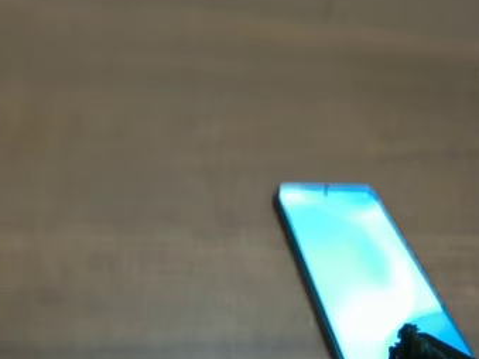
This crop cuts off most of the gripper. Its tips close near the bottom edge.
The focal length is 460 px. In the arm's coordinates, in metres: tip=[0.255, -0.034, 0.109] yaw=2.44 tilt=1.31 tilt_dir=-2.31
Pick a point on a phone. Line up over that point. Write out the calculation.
Phone: at (370, 291)
Where the gripper would land: below the image
Offset right in the image ≈ 0.126 m
Offset up in the image ≈ 0.108 m
Image right, in the arm's axes = (cos(yaw), sin(yaw)) = (cos(2.44), sin(2.44)) = (-0.764, 0.645)
Image up, in the arm's axes = (-sin(yaw), cos(yaw)) = (-0.645, -0.764)
Move = offset right * image right + offset up * image up = 0.126 * (-0.764, 0.645) + 0.108 * (-0.645, -0.764) = (-0.166, -0.001) m
New position = tip + move = (0.255, -0.034) + (-0.166, -0.001) = (0.089, -0.035) m
Length of the move = sqrt((-0.166)^2 + (-0.001)^2) = 0.166 m
Lined up to begin with (within 0.02 m)? 0.166 >= 0.02, so no
